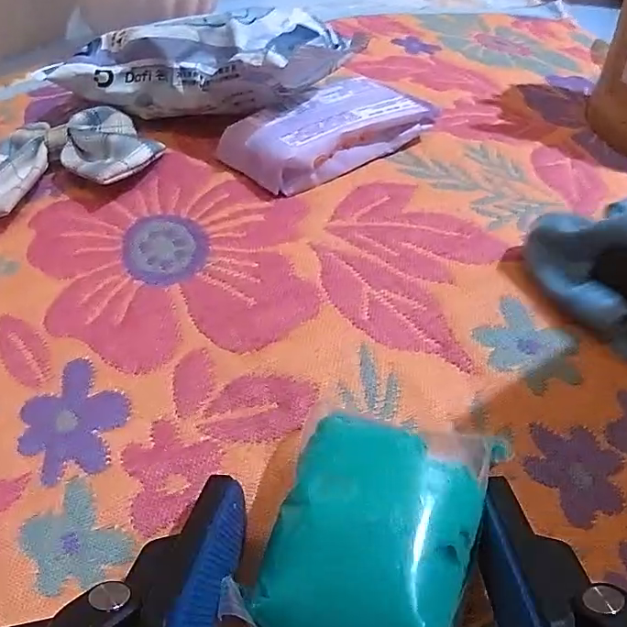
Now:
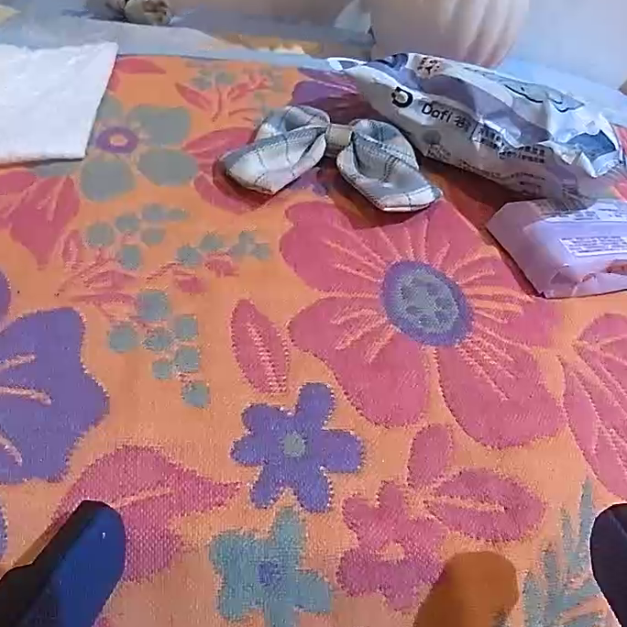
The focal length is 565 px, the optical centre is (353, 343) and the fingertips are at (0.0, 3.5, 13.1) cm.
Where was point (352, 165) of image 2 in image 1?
[74, 157]
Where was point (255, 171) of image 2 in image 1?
out of view
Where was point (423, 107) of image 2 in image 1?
[125, 78]
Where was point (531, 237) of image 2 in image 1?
[252, 147]
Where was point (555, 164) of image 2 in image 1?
[249, 72]
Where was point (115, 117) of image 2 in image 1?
out of view
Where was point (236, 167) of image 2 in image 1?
out of view
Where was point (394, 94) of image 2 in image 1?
[96, 78]
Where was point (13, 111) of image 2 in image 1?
out of view
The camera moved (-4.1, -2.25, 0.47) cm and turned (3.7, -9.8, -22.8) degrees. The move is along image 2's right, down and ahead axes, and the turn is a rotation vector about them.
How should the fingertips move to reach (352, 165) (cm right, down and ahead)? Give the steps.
In image 1: (74, 157)
Lens distortion: too large to triangulate
Depth by eye ≈ 20.6 cm
Right of the camera ≈ -0.1 cm
Down from the camera ≈ -6.7 cm
From the fingertips = (right, down, depth) − fingertips = (-0.1, -6.7, 20.6) − (0.0, 3.5, 13.1) = (-0.1, -10.2, 7.5) cm
Between the fingers? no
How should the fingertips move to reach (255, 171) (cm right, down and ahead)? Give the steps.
In image 1: out of view, so can't triangulate
Depth by eye ≈ 19.2 cm
Right of the camera ≈ -3.5 cm
Down from the camera ≈ -6.1 cm
From the fingertips = (right, down, depth) − fingertips = (-3.5, -6.1, 19.2) − (0.0, 3.5, 13.1) = (-3.5, -9.6, 6.1) cm
Between the fingers? no
